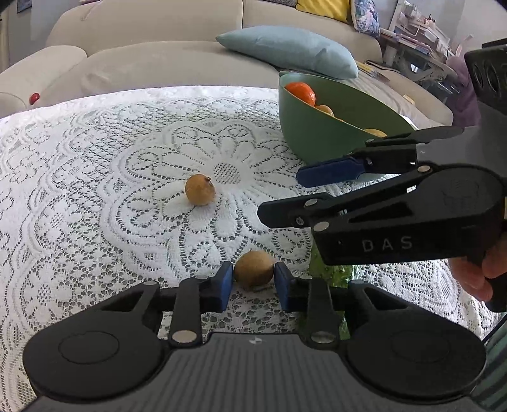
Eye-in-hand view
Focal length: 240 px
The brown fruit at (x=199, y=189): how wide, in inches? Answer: Maybe 1.0 inches.
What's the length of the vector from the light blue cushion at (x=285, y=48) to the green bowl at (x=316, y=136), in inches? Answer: Straight line: 21.6 inches.
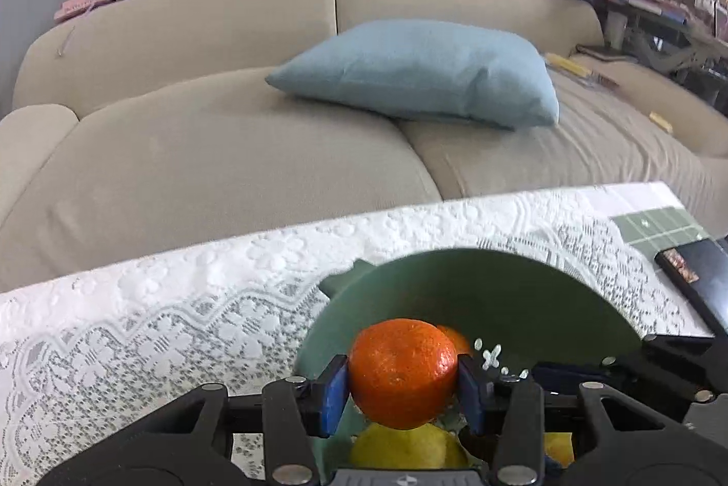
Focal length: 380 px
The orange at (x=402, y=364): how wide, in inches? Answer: Maybe 1.5 inches.
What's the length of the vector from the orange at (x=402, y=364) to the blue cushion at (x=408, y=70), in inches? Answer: Straight line: 19.6 inches.
